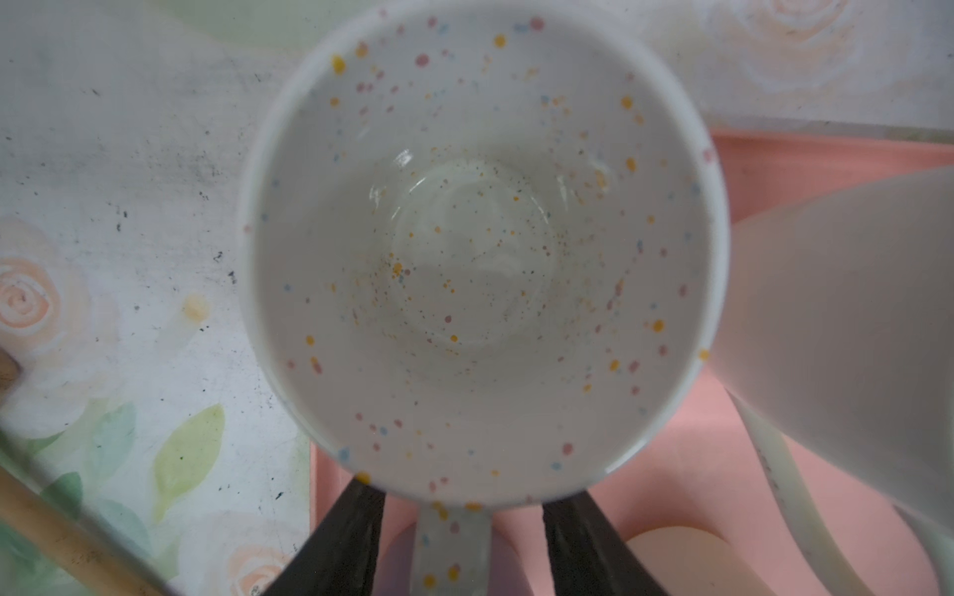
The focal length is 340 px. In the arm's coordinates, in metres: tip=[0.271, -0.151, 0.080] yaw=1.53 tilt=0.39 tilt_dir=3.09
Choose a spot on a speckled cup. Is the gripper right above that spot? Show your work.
Speckled cup: at (480, 259)
Going straight down, the gripper lands at: (462, 480)
Error right in the picture ≈ 0.009 m
Error up in the picture ≈ 0.058 m
Picture right, in the arm's axes = (cos(yaw), sin(yaw)) = (cos(1.53), sin(1.53)) = (0.041, 0.999)
Picture up, in the arm's axes = (-sin(yaw), cos(yaw)) = (-0.999, 0.041)
Move = error right · picture right + error up · picture up = 0.009 · (0.041, 0.999) + 0.058 · (-0.999, 0.041) = (-0.058, 0.011) m
Goal = tip + move = (0.271, -0.151) + (-0.058, 0.011) = (0.213, -0.140) m
Distance to move = √((-0.058)² + 0.011²) = 0.059 m
Lined up (within 0.02 m)? 0.059 ≥ 0.02, so no
